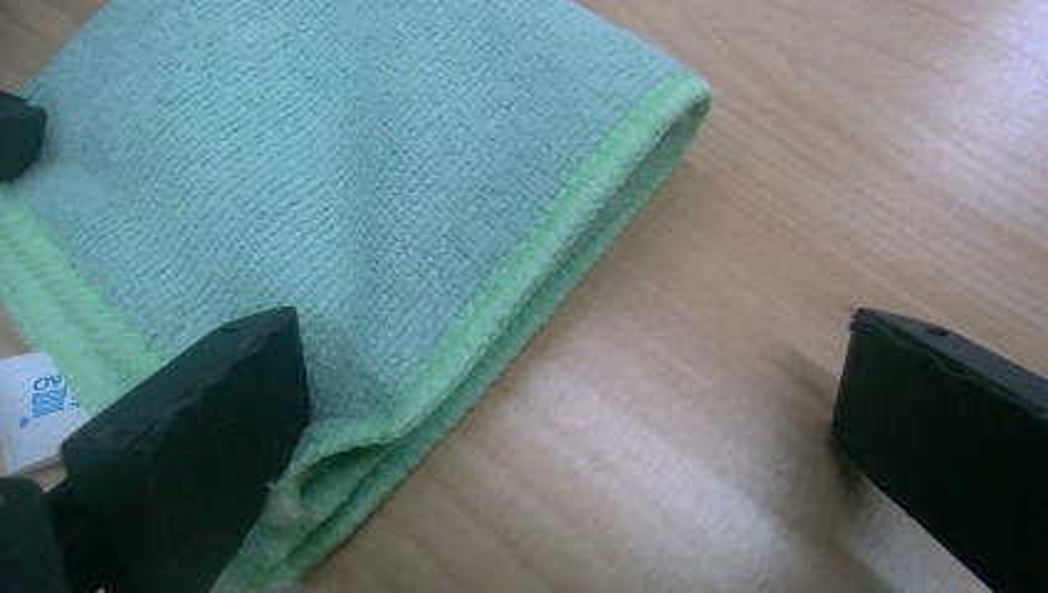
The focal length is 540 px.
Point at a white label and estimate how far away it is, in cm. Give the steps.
Pixel: (35, 401)
Endpoints: (44, 357), (44, 465)
Size in the image = 465 − 357 = 108 px
Actual size ≈ 1.8 cm
Depth = focal length × actual size ÷ size in the image = 540 × 1.8 ÷ 108 = 9.0 cm
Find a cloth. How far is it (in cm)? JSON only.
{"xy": [344, 186], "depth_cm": 9.2}
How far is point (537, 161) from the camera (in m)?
0.09
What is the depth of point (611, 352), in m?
0.10
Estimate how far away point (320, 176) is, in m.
0.09
